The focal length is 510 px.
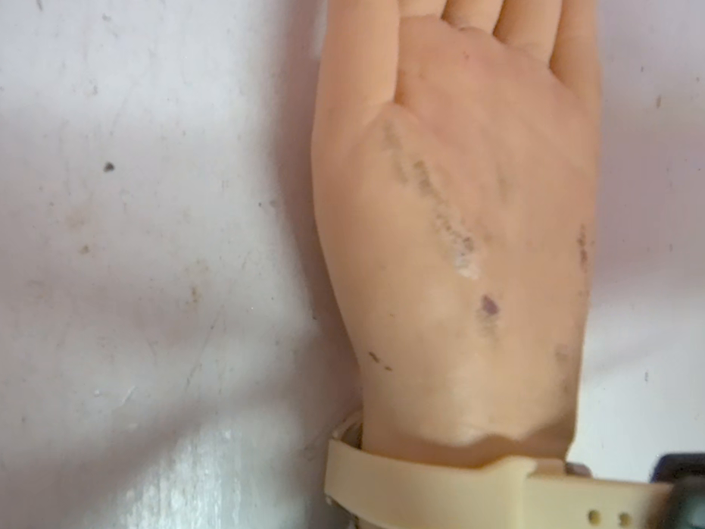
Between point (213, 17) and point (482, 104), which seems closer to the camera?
point (213, 17)

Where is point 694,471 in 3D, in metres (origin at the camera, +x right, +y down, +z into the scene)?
(0.071, 0.043, 0.131)

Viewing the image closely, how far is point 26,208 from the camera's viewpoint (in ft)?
0.26

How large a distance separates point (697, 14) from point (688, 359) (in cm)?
18.6

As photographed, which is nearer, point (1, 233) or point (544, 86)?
point (1, 233)

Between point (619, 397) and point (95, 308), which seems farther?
point (619, 397)

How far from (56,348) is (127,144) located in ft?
0.13

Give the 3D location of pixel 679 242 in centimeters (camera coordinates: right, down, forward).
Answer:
(17.5, -1.0, 33.9)

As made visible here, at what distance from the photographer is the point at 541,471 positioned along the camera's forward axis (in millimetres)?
123

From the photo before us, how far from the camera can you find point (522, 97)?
0.14m

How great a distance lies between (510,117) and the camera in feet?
0.44

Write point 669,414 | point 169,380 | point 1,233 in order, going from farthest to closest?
point 669,414
point 169,380
point 1,233

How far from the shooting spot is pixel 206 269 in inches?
4.23

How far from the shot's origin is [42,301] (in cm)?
8.3

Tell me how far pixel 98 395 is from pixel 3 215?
0.122 ft

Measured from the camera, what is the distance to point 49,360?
0.08 m

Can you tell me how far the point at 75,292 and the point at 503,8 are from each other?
128 mm

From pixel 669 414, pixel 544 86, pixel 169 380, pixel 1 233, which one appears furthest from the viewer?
pixel 669 414

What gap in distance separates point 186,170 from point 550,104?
0.10 metres

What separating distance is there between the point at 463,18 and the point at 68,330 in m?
0.12

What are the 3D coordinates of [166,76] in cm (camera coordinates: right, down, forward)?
(-3.8, -3.6, 9.8)

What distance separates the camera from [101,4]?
0.289 feet

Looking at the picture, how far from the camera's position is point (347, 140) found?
0.359 ft
